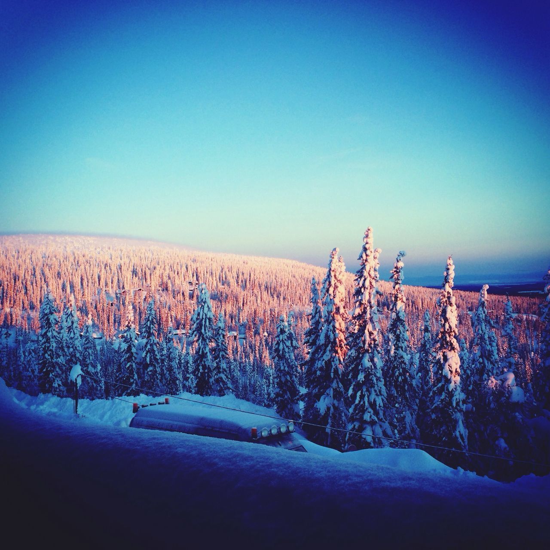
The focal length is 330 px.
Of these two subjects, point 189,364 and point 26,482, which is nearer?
point 26,482

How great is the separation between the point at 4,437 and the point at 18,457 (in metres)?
0.63

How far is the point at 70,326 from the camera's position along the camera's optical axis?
155 feet

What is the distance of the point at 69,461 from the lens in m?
3.15

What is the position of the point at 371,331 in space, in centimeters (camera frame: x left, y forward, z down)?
(-609, 2077, 359)

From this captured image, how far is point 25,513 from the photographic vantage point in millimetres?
2547

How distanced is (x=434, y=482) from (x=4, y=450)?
419cm

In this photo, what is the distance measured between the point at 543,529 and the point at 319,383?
74.5ft

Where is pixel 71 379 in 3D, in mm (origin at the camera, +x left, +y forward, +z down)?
(8192, 13273, 4221)

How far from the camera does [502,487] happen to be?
9.36 feet

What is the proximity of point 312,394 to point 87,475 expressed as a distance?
24.1m

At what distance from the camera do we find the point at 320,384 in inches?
942

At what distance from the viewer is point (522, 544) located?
6.85ft

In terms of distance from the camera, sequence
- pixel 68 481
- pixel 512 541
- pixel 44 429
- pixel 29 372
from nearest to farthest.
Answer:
1. pixel 512 541
2. pixel 68 481
3. pixel 44 429
4. pixel 29 372

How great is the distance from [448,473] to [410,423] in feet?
69.7

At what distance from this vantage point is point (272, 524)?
2283 millimetres

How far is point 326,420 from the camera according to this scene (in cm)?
2277

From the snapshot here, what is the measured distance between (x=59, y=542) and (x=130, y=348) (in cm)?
4133

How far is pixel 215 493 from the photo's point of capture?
8.42 ft

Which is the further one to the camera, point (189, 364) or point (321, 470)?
point (189, 364)

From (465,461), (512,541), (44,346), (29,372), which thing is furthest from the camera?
(29,372)

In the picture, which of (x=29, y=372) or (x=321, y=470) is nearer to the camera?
(x=321, y=470)

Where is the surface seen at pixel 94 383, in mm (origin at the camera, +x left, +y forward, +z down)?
(28113, 51188, 16881)
